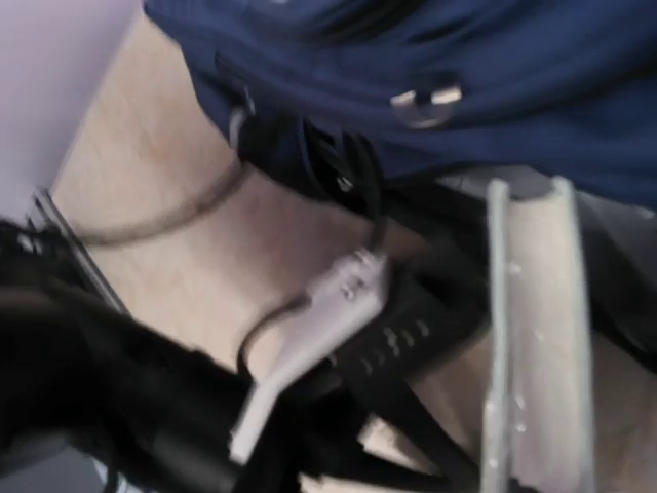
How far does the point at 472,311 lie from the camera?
134mm

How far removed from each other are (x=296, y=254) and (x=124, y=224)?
238mm

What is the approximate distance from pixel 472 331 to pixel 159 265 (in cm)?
35.7

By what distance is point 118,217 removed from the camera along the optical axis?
0.513 meters

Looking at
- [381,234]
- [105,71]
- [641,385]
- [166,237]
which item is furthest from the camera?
[105,71]

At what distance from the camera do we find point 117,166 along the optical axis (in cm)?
54.1

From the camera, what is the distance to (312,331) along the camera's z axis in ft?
0.495

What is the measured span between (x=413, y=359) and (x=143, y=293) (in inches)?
14.16

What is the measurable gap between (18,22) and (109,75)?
0.444ft

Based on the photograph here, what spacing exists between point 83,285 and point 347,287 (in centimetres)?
45.1

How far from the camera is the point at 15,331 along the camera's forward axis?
0.437 ft

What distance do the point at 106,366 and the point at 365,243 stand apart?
0.579ft

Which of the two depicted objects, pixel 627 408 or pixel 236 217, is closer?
pixel 627 408

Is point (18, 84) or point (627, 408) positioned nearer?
point (627, 408)

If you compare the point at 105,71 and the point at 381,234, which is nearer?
the point at 381,234

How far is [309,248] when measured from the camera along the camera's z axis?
0.340 meters

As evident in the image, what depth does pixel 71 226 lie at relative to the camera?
58.6cm

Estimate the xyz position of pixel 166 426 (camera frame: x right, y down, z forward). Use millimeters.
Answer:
(-53, 61, 168)

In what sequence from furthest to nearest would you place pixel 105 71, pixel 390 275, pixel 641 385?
1. pixel 105 71
2. pixel 641 385
3. pixel 390 275

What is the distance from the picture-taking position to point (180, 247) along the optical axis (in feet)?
1.412

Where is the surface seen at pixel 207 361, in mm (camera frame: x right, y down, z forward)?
(-44, 44, 195)

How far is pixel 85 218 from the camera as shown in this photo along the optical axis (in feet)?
1.847

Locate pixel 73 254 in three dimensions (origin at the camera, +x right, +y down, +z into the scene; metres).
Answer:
(-0.283, 0.008, 0.559)
